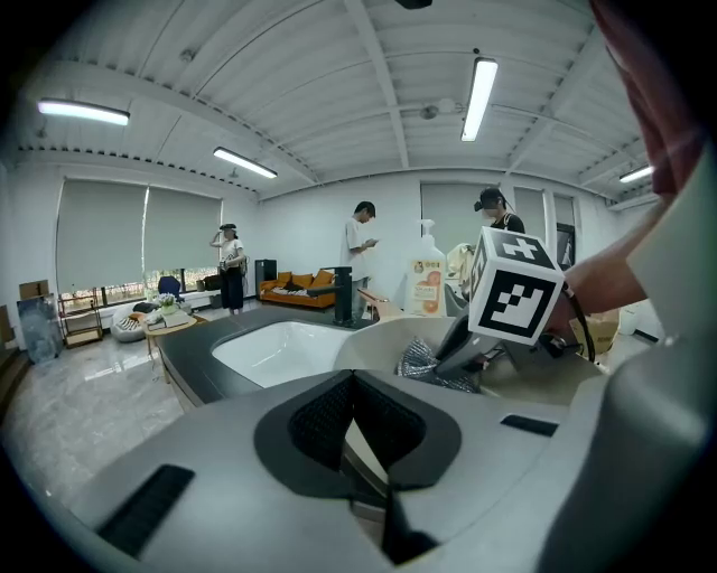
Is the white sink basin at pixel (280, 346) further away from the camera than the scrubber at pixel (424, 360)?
Yes
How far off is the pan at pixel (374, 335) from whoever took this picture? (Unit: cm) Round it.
Its depth is about 23 cm.
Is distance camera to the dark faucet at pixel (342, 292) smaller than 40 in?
Yes
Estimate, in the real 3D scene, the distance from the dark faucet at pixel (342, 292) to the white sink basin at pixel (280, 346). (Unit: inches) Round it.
The distance is about 10 in.
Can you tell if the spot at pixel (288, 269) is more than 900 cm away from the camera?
No
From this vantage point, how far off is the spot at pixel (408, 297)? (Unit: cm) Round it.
Somewhere near 43 cm.
